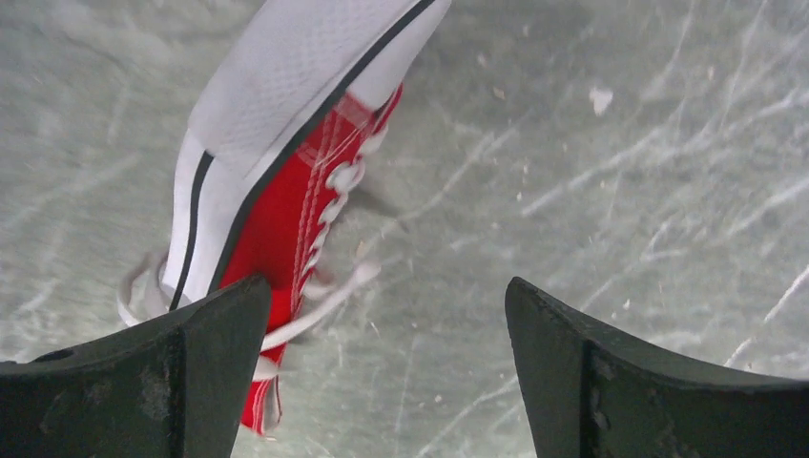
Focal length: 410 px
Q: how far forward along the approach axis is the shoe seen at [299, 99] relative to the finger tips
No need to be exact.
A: Roughly 0.03 m.
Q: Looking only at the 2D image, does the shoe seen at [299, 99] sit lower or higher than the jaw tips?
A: In the 2D image, the shoe seen at [299, 99] appears higher than the jaw tips.
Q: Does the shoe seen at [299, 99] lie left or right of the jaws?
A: Confirmed: left.
